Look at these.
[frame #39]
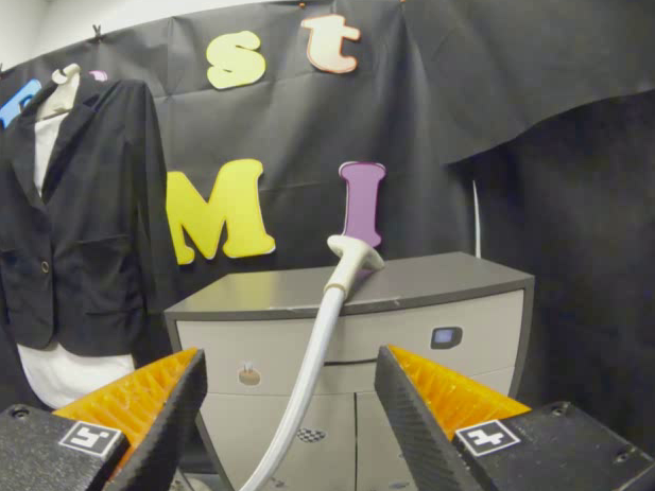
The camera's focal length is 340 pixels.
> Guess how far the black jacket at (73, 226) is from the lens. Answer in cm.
49.4
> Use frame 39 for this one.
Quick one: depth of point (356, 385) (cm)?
46.6
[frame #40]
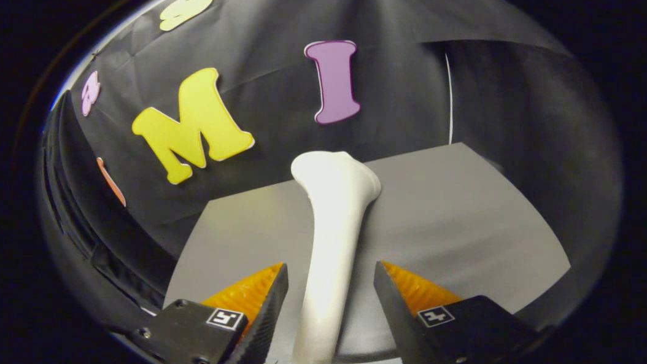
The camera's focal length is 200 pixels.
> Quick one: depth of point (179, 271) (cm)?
21.2
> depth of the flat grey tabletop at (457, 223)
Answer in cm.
17.5
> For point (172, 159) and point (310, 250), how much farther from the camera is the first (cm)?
30.2
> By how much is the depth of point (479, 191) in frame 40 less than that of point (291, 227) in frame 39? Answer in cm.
79.7
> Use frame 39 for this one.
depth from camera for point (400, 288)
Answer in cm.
49.8
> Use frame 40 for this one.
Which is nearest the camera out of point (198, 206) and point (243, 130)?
point (243, 130)
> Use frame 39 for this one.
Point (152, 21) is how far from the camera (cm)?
91.5
